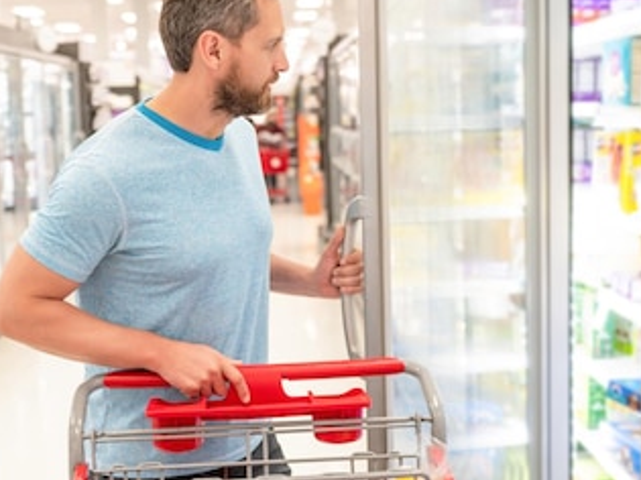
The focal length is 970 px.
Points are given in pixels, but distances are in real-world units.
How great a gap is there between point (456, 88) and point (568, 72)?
32cm

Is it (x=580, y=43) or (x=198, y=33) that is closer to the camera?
(x=198, y=33)

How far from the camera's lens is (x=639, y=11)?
2.52 m

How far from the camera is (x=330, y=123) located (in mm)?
10990

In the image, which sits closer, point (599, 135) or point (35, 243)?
point (35, 243)

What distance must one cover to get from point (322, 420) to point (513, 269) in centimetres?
165

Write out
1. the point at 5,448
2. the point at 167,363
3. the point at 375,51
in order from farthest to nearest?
1. the point at 5,448
2. the point at 375,51
3. the point at 167,363

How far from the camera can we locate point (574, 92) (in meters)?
3.08

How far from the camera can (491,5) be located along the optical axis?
2830 millimetres

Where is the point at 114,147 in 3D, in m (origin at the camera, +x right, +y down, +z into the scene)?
(-0.35, -0.16, 1.62)

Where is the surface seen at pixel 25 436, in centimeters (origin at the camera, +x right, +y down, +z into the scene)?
(-144, 96, 470)

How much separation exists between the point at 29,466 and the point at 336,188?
633 cm

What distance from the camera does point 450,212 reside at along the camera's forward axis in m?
2.82

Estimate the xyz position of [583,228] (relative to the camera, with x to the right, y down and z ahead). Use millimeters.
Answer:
(832, -38, 3132)

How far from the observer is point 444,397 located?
9.40 ft

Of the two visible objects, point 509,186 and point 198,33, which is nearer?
point 198,33

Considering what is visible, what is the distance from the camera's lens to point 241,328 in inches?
69.7

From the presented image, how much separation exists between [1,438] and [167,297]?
11.1ft

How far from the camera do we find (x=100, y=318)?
5.41 feet

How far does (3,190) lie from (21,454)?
153 inches

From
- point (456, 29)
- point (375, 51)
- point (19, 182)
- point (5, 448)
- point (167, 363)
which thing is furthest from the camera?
point (19, 182)

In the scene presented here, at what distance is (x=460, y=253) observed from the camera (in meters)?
2.97

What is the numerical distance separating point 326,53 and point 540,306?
29.1 ft
